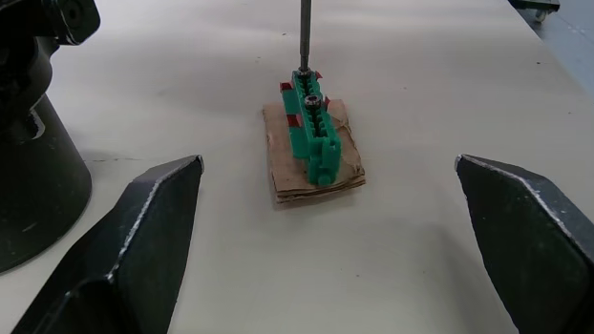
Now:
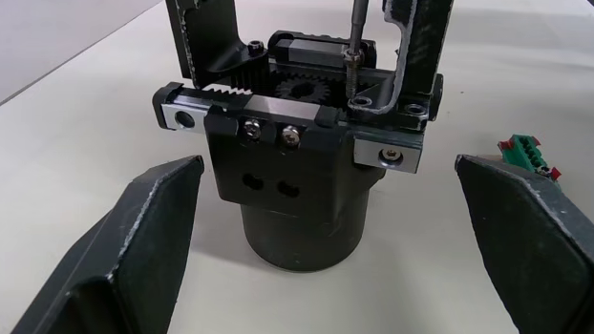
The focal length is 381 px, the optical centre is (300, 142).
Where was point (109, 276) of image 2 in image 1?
on the gripper
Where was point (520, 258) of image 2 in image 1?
on the gripper
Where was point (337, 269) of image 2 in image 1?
[27, 268]
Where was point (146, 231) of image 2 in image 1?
on the gripper
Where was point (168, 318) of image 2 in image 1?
on the gripper
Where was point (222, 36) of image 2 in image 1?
out of view
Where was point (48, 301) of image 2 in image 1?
on the gripper
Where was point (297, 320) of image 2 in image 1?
out of view
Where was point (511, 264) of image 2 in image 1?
on the gripper
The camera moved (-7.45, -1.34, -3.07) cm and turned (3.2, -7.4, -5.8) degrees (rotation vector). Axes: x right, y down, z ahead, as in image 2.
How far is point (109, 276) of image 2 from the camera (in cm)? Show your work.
In image 1: it moves with the camera, so can't triangulate
Estimated depth: about 5.7 cm
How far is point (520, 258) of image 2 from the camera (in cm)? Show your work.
In image 1: it moves with the camera, so can't triangulate
Estimated depth: about 7.2 cm
